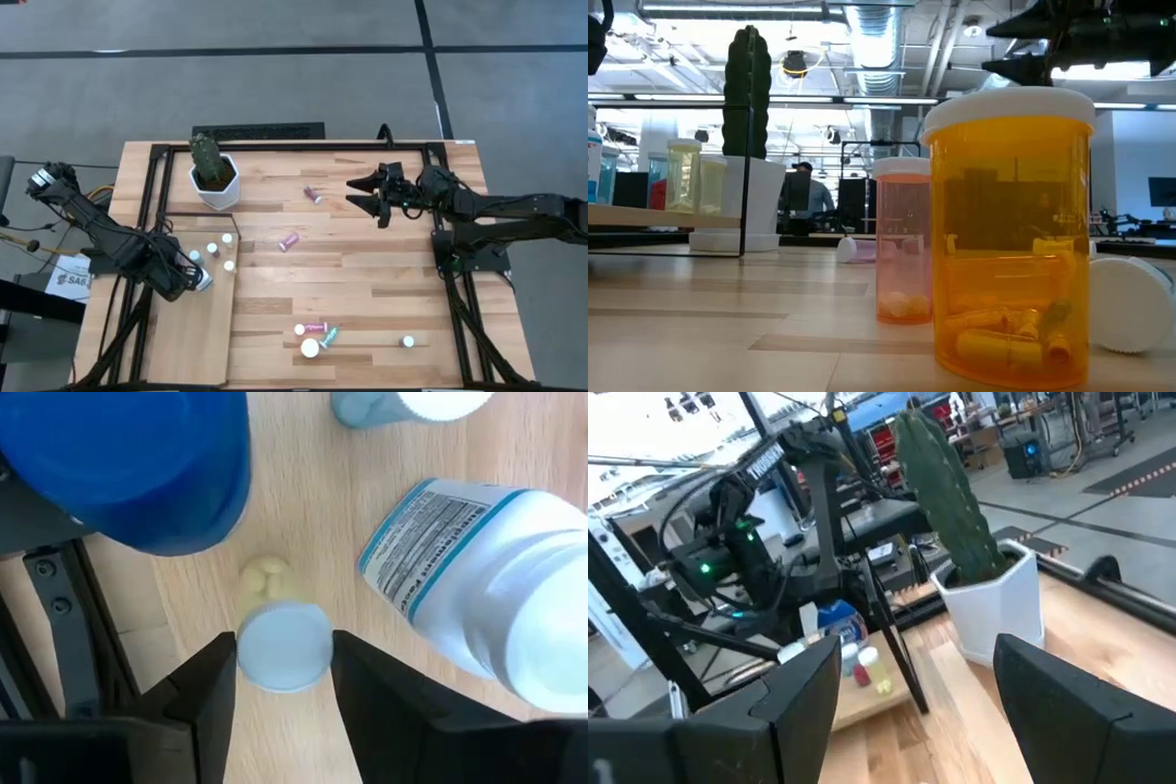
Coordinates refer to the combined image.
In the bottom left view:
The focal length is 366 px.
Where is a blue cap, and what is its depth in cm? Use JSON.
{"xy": [129, 452], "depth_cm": 5.8}
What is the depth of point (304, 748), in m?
0.194
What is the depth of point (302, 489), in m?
0.148
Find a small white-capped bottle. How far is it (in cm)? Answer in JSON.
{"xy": [282, 641], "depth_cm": 10.0}
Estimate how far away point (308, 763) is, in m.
0.198
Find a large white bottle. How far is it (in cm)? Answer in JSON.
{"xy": [499, 581], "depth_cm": 8.4}
